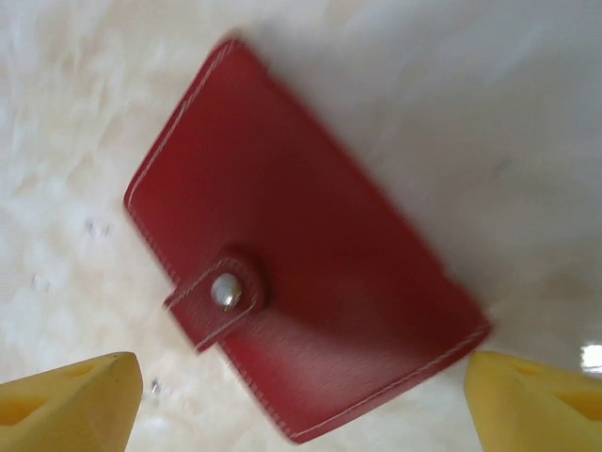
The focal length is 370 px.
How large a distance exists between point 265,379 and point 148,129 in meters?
0.100

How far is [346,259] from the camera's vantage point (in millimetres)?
106

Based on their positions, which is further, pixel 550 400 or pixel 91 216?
pixel 91 216

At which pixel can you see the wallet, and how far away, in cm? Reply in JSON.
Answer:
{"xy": [310, 282], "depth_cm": 11.1}

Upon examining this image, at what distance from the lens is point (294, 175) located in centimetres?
10.8

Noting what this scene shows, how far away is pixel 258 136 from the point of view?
0.109m

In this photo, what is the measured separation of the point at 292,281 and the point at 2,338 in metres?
0.183

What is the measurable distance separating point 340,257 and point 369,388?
0.130 ft

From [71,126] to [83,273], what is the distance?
0.208 feet

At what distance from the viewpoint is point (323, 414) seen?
0.116 metres

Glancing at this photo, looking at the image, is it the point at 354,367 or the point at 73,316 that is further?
the point at 73,316

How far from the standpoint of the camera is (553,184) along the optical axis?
9.2 cm

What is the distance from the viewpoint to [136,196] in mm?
130

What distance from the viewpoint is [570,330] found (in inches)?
3.74

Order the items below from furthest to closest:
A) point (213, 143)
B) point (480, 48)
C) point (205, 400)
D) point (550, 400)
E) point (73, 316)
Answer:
point (73, 316)
point (205, 400)
point (213, 143)
point (480, 48)
point (550, 400)

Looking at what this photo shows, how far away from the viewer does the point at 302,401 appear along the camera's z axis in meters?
0.118

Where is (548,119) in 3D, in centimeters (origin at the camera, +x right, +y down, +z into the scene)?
(6.1, -2.7, 9.0)

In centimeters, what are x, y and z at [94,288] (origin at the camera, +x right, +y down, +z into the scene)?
(-9.1, 2.6, 16.2)
